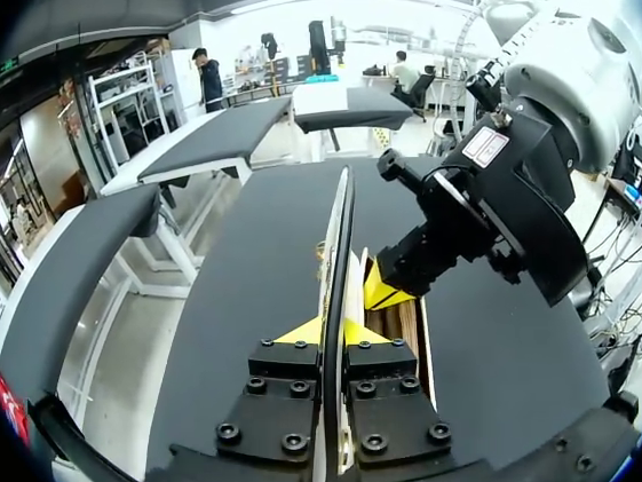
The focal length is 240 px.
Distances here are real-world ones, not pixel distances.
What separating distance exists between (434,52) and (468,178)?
200.6 cm

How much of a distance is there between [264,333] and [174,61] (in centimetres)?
462.7

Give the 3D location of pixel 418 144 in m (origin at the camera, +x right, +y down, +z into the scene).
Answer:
(1.287, -1.277, 2.862)

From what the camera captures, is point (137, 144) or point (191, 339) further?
point (137, 144)

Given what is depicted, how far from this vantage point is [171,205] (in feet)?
4.288

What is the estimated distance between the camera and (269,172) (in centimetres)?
73.8

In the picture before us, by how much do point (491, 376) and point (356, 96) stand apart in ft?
6.358

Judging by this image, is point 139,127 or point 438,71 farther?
point 438,71

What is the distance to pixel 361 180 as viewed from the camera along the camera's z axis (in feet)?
2.042

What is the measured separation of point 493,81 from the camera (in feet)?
0.273

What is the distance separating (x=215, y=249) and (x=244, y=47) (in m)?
5.521

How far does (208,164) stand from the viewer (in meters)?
1.013

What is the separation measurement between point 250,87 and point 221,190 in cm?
348.1

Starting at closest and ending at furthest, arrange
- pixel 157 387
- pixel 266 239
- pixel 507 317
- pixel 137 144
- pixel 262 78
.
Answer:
1. pixel 507 317
2. pixel 266 239
3. pixel 157 387
4. pixel 137 144
5. pixel 262 78

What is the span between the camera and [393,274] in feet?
0.546

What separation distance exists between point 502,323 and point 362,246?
283 millimetres

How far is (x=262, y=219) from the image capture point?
0.545 m

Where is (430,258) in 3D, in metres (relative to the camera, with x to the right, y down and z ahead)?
(0.078, 0.013, 0.159)

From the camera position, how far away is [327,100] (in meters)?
1.298

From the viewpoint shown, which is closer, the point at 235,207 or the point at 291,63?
the point at 235,207

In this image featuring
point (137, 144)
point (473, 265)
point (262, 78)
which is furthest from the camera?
point (262, 78)

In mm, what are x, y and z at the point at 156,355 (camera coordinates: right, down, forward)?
(-990, 688, 1081)

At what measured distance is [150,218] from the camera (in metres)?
0.857
